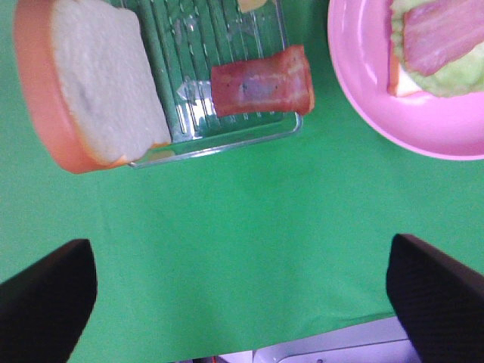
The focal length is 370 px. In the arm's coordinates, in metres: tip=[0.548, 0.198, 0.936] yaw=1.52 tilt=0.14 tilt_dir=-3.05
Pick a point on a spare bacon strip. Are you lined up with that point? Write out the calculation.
Spare bacon strip: at (261, 79)
Going straight down, the gripper lands at: (241, 149)
Gap right in the picture ≈ 0.015 m
Gap up in the picture ≈ 0.059 m
Picture right, in the arm's axes = (cos(yaw), sin(yaw)) = (cos(1.52), sin(1.52)) = (0.051, 0.999)
Picture up, in the arm's axes = (-sin(yaw), cos(yaw)) = (-0.999, 0.051)
Move = gap right × picture right + gap up × picture up = 0.015 × (0.051, 0.999) + 0.059 × (-0.999, 0.051) = (-0.058, 0.018) m
New position = tip + move = (0.548, 0.198) + (-0.058, 0.018) = (0.490, 0.216) m
Distance to move = √((-0.058)² + 0.018²) = 0.061 m
Lined up (within 0.02 m)? 0.061 ≥ 0.02, so no
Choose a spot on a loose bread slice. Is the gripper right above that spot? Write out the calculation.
Loose bread slice: at (98, 83)
Going straight down, the gripper lands at: (241, 149)
Gap right in the picture ≈ -0.080 m
Gap up in the picture ≈ 0.054 m
Picture right, in the arm's axes = (cos(yaw), sin(yaw)) = (cos(1.52), sin(1.52)) = (0.051, 0.999)
Picture up, in the arm's axes = (-sin(yaw), cos(yaw)) = (-0.999, 0.051)
Move = gap right × picture right + gap up × picture up = -0.080 × (0.051, 0.999) + 0.054 × (-0.999, 0.051) = (-0.058, -0.077) m
New position = tip + move = (0.548, 0.198) + (-0.058, -0.077) = (0.490, 0.121) m
Distance to move = √((-0.058)² + (-0.077)²) = 0.096 m
Lined up (within 0.02 m)? 0.096 ≥ 0.02, so no
